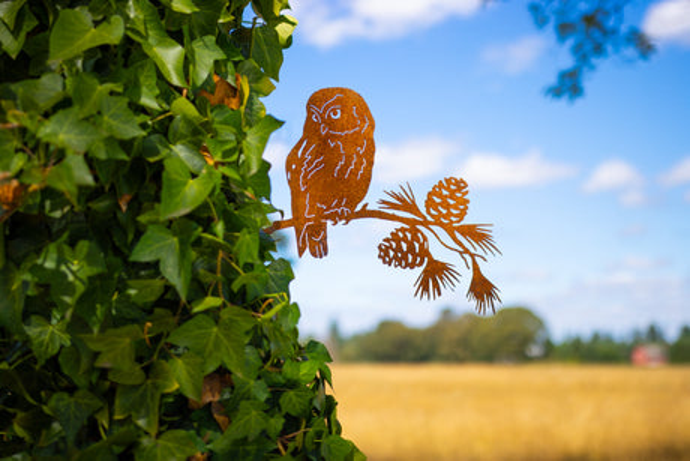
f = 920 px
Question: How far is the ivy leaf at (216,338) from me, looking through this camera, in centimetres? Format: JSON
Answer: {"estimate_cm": 81.3}

